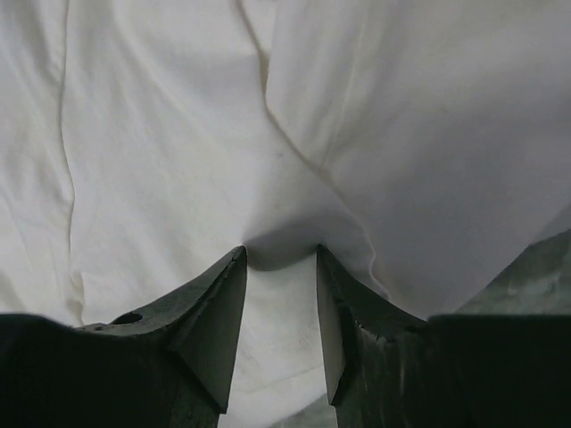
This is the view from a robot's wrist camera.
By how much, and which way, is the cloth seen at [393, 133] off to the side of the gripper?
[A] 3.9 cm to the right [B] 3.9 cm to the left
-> [A] 3.9 cm to the right
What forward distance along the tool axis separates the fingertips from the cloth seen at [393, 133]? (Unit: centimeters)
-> 1.4 cm
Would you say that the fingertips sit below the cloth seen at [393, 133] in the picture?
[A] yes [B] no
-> [A] yes
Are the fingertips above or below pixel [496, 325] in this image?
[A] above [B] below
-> [A] above
